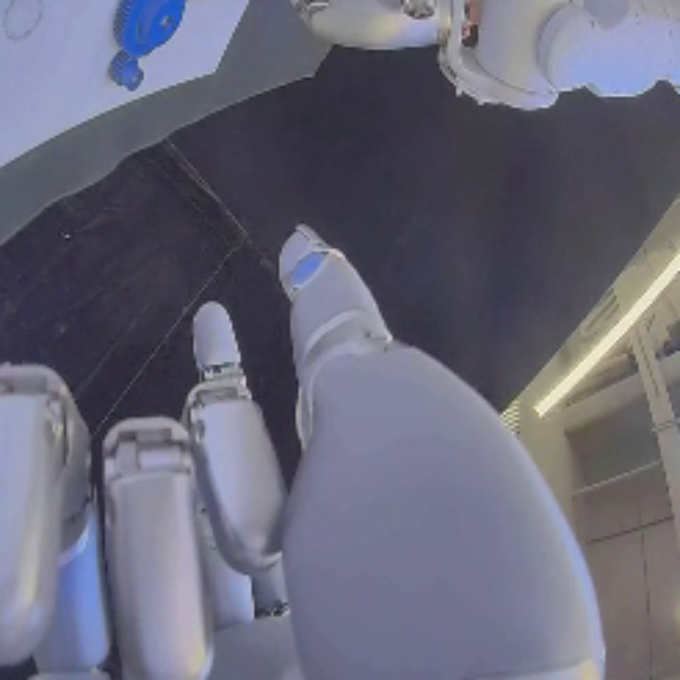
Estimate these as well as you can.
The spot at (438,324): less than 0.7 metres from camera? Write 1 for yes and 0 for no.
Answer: 0
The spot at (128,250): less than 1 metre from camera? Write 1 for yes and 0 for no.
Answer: 1
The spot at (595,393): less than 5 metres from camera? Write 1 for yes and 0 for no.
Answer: 1
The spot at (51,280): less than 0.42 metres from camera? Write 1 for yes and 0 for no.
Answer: 0
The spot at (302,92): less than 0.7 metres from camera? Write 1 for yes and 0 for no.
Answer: 0
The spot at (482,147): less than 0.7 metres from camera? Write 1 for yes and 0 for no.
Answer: 0
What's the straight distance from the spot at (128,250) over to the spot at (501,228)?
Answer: about 1.050 metres
